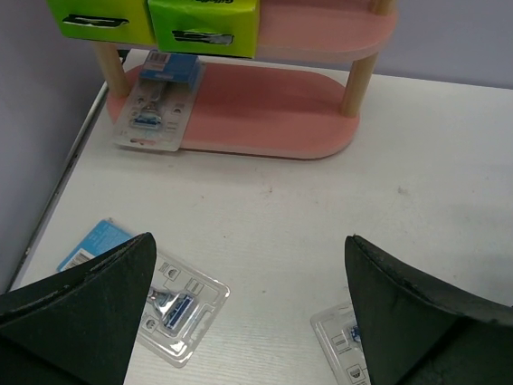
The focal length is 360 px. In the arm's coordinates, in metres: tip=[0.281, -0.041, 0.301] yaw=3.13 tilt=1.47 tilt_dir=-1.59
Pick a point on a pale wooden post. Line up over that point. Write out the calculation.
Pale wooden post: pixel (360, 77)
Where the gripper would land: (245, 360)
Error right in the picture ≈ 0.143 m
Error up in the picture ≈ 0.345 m
Picture right, in the arm's axes = (cos(yaw), sin(yaw)) = (cos(3.13), sin(3.13)) = (-1.000, 0.012)
Picture up, in the arm's axes = (-sin(yaw), cos(yaw)) = (-0.012, -1.000)
Move = error right × picture right + error up × picture up = 0.143 × (-1.000, 0.012) + 0.345 × (-0.012, -1.000) = (-0.147, -0.343) m
Target = tip + move = (0.281, -0.041) + (-0.147, -0.343) = (0.134, -0.384) m
Length of the move = √((-0.147)² + (-0.343)²) = 0.373 m
Lined up to begin with (within 0.02 m)? 0.373 ≥ 0.02, so no
